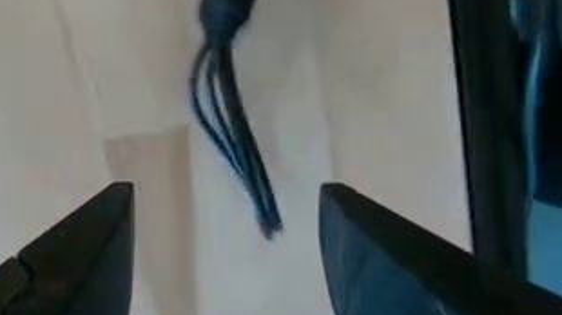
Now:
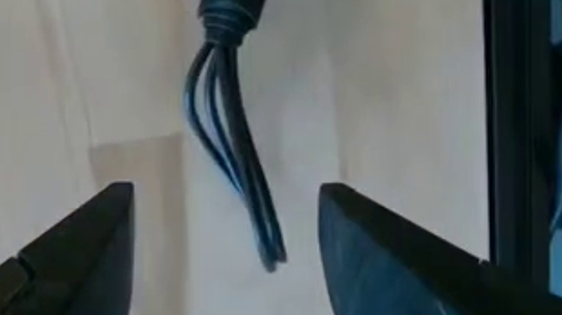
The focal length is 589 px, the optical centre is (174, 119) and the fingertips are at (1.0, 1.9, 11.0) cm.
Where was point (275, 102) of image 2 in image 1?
[270, 95]
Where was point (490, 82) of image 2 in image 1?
[459, 72]
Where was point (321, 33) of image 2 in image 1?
[307, 32]
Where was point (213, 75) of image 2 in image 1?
[211, 71]
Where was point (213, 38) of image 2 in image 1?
[210, 40]
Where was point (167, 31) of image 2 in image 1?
[171, 36]
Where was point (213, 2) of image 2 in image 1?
[210, 8]
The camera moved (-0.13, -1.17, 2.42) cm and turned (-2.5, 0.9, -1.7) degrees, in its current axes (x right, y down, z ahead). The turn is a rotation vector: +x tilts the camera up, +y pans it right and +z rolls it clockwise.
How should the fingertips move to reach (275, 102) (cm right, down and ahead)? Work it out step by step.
Match in image 1: (270, 95)
Lens distortion: small
With the camera's turn undone = (270, 95) rotated by (2.5, -0.9, 1.7) degrees = (262, 72)
Disparity in y = 72 - 102 = -30 px
Pixels from centre = 72 - 119 = -47 px
Depth = (focal length * move down - pixels from centre * move ahead) / disparity = (589 * (-1.17) - (-47) * 2.42) / (-30) = (-689.13 - (-113.74)) / (-30) = -575.39 / (-30) = 19.2 cm
Right of the camera = (x - centre x) * depth / focal length = (275 - 174) * 19.2 / 589 = 3.3 cm
Down from the camera = (y - centre y) * depth / focal length = (102 - 119) * 19.2 / 589 = -0.6 cm
Offset = (right, down, depth) - fingertips = (3.3, -0.6, 19.2) - (1.0, 1.9, 11.0) = (2.3, -2.5, 8.2) cm
Is that point where the fingertips would close? no
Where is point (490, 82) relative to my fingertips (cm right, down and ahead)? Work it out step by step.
Match in image 1: (459, 72)
Lens distortion: small
With the camera's turn undone = (459, 72) rotated by (2.5, -0.9, 1.7) degrees = (450, 55)
Disparity in x = 450 - 490 = -40 px
Pixels from centre = 450 - 174 = 276 px
Depth = (focal length * move right - pixels from centre * move ahead) / disparity = (589 * (-0.13) - 276 * 2.42) / (-40) = (-76.57 - 667.92) / (-40) = -744.49 / (-40) = 18.6 cm
Right of the camera = (x - centre x) * depth / focal length = (490 - 174) * 18.6 / 589 = 10.0 cm
Down from the camera = (y - centre y) * depth / focal length = (82 - 119) * 18.6 / 589 = -1.2 cm
Offset = (right, down, depth) - fingertips = (10.0, -1.2, 18.6) - (1.0, 1.9, 11.0) = (9.0, -3.1, 7.6) cm
Is that point where the fingertips would close? no
